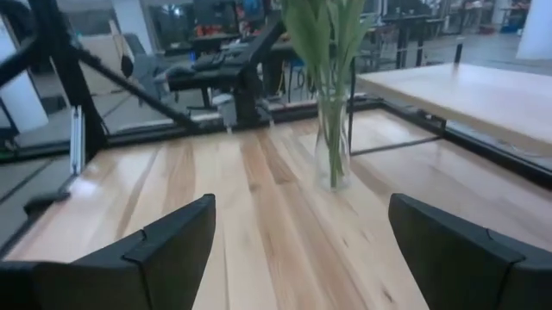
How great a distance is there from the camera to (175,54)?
3700 mm

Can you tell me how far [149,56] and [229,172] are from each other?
12.790 feet

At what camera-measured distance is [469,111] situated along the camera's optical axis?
0.890ft

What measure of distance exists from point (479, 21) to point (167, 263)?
570.9 cm

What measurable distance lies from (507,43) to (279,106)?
522.6 centimetres

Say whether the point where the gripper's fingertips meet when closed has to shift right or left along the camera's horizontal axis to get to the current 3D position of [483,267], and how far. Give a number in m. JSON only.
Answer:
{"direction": "right", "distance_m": 0.037}

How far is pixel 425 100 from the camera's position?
317 millimetres

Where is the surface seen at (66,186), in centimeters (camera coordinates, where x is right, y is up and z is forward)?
(-38.3, -5.5, 50.5)

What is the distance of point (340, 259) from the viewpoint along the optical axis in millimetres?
305

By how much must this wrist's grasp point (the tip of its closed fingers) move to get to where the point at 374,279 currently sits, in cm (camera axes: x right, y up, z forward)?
(8.8, -10.5, 17.0)

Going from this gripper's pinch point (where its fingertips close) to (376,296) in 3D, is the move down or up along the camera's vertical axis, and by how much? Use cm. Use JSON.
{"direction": "down", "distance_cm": 11.4}

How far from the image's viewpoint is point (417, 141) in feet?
1.831

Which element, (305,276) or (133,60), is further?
(133,60)

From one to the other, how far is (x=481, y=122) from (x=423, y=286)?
0.228 m

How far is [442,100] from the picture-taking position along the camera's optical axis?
30.9 centimetres

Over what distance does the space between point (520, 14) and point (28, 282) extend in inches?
231.77

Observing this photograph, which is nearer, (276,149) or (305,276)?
(305,276)

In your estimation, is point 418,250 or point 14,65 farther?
point 14,65

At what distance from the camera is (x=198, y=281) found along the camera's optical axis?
90 millimetres

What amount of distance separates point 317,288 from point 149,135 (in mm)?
557

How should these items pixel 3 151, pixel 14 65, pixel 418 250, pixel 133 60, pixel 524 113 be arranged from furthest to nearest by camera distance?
pixel 133 60 → pixel 3 151 → pixel 14 65 → pixel 524 113 → pixel 418 250

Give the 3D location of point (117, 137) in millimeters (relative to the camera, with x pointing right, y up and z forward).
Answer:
(-388, 46, 678)

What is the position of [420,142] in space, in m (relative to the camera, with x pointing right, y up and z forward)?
(0.285, 0.027, 0.553)

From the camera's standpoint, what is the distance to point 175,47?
3.668 meters

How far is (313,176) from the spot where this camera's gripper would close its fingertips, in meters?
0.366

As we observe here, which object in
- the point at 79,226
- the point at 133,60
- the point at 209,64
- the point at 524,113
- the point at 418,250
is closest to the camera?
the point at 418,250

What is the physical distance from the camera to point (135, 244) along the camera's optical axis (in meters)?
0.066
